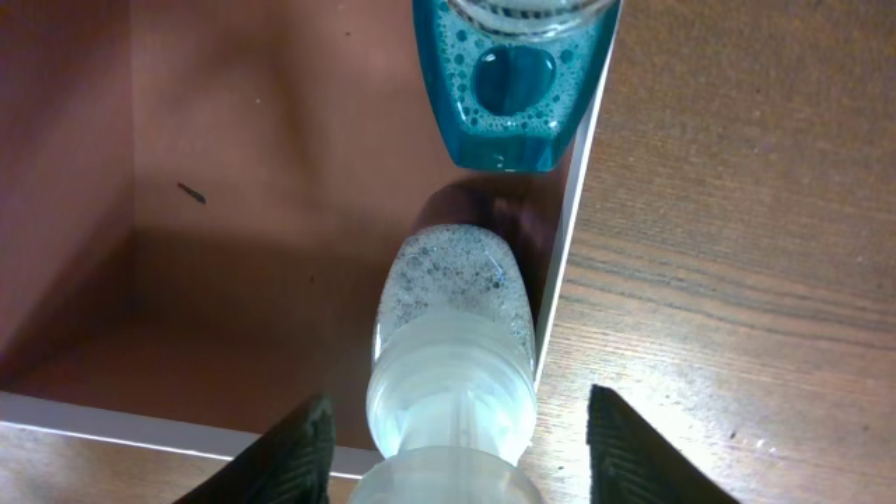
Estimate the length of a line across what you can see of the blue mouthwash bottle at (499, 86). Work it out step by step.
Physical size: about 3.2 cm
Edge pixels: (426, 86), (595, 86)
Apparent size = 595 - 426 = 169 px
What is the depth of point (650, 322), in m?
0.235
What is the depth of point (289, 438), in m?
0.072
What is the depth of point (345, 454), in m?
0.165
